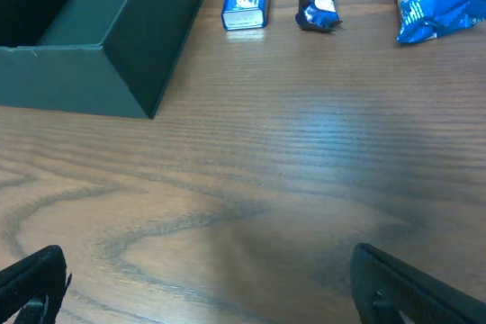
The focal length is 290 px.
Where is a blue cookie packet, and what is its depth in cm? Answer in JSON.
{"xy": [317, 16], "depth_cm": 23.4}
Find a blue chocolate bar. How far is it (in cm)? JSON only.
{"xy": [247, 18], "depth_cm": 26.4}
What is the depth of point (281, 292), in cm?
16.4
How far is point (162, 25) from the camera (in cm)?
24.0
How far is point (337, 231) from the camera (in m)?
0.172
